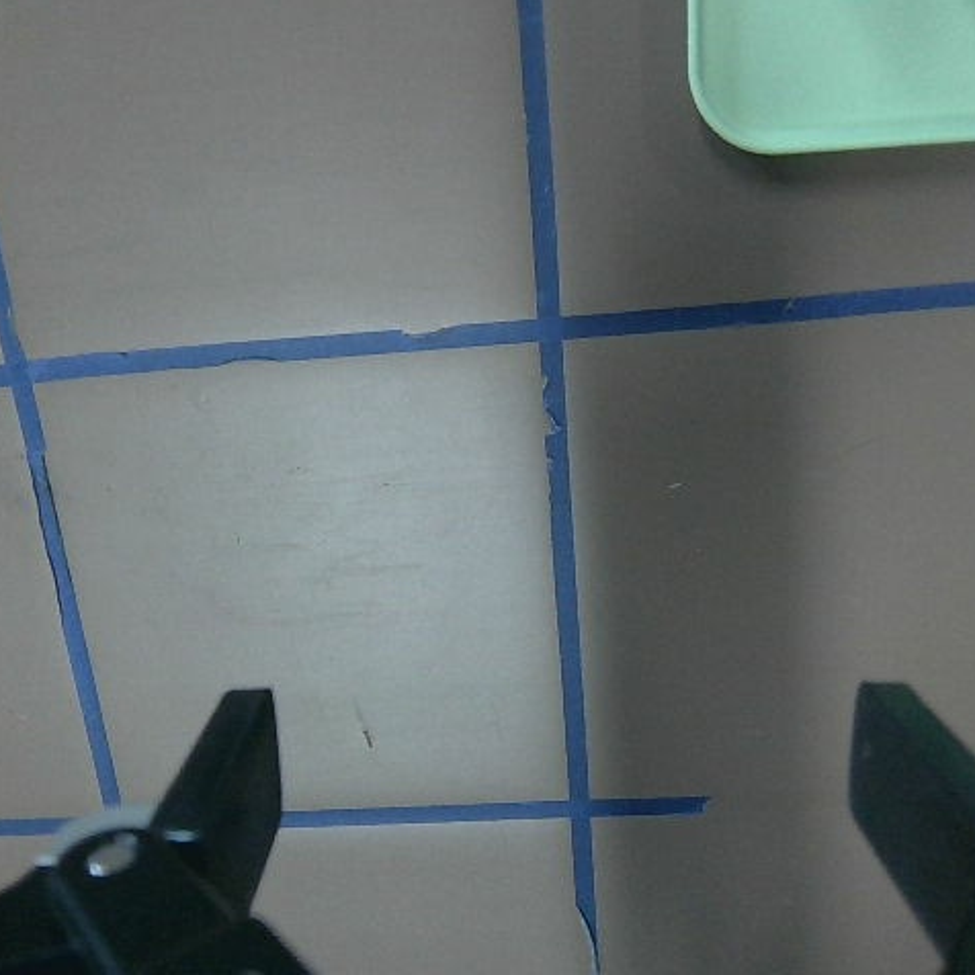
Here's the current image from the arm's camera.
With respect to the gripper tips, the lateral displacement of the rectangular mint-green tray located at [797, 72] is 10.2 centimetres to the right.
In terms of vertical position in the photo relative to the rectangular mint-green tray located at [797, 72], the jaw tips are further down.
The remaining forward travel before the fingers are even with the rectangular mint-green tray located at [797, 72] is 25.4 centimetres.
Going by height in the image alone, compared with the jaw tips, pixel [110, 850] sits lower.
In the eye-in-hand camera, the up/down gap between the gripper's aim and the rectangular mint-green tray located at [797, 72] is 15.0 centimetres up.
